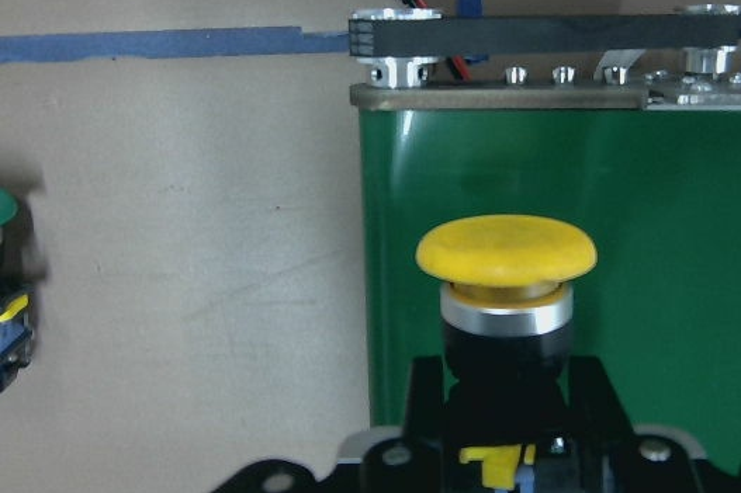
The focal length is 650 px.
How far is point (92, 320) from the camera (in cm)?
26.6
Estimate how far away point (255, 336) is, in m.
0.27
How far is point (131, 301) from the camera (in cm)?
26.5
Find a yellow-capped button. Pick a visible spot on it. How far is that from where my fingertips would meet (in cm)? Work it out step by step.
Where the fingertips would meet: pixel (504, 397), depth: about 16.0 cm
Yellow-capped button: pixel (495, 252), depth: about 14.0 cm
Ahead = object depth - fingertip depth = 14.0 - 16.0 = -2.0 cm
Right of the fingertips: about -0.3 cm
Down from the fingertips: about -3.9 cm
Total distance = sqrt(ahead^2 + right^2 + down^2) = sqrt((-2.0)^2 + (-0.3)^2 + (-3.9)^2) = 4.4 cm
